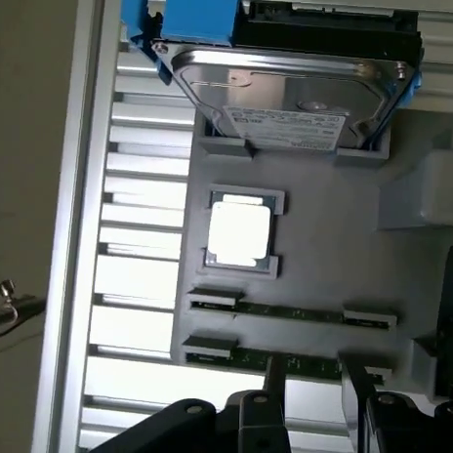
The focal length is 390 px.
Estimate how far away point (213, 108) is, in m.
0.198
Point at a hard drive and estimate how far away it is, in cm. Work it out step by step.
Pixel: (316, 79)
Endpoints: (150, 57), (414, 89)
Apparent span = √((414 - 150)² + (89 - 57)²) = 266 px
Actual span ≈ 10.9 cm
Distance from the camera = focal length · actual span / apparent span = 390 · 10.9 / 266 = 16.0 cm
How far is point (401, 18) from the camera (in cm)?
13.8
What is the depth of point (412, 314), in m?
0.279
